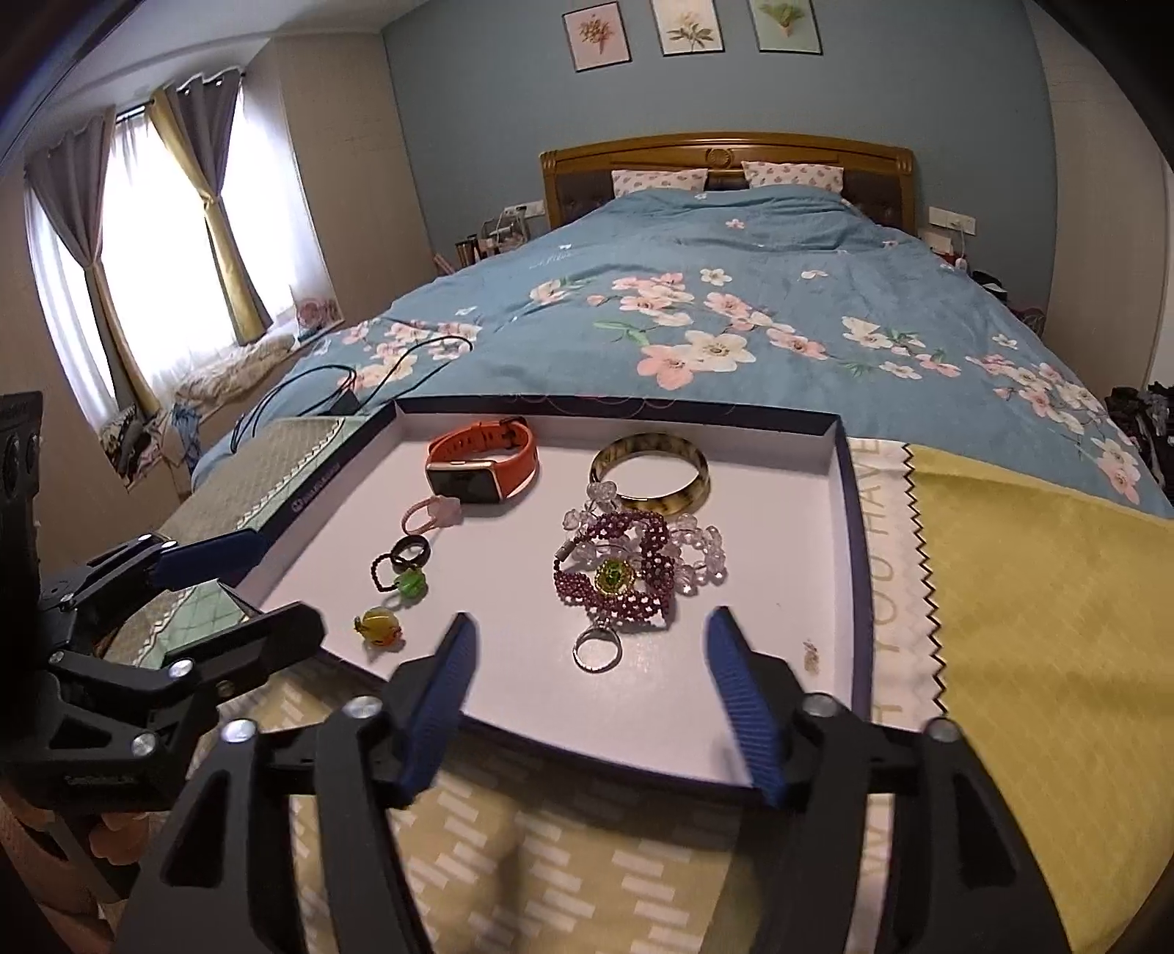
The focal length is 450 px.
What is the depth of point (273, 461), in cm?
34.9
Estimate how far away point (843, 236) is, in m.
1.156
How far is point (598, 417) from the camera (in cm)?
26.0
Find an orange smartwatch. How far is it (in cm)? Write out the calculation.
Location: (454, 468)
Edge pixels: (425, 472), (537, 455)
Size in pixels = sqrt((537 - 425)^2 + (472 - 455)^2) = 113 px
Physical size ≈ 6.3 cm
Depth = focal length * physical size / size in pixels = 450 * 6.3 / 113 = 25.1 cm
